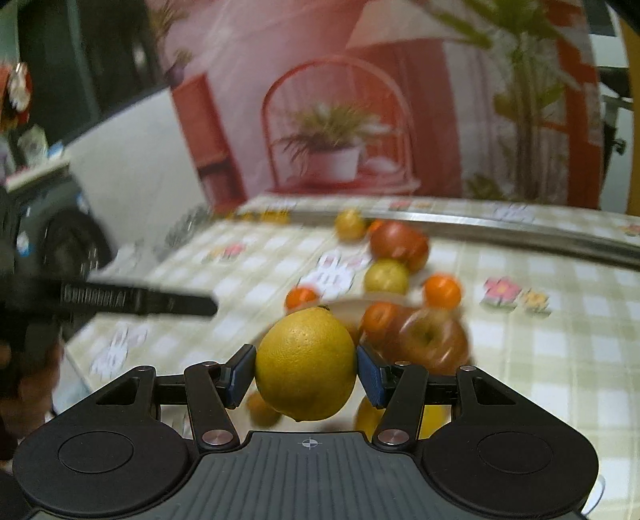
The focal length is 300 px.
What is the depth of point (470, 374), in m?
0.08
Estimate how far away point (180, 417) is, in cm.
24.0
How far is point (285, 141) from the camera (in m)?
0.78
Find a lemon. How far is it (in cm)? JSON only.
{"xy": [305, 360], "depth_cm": 12.0}
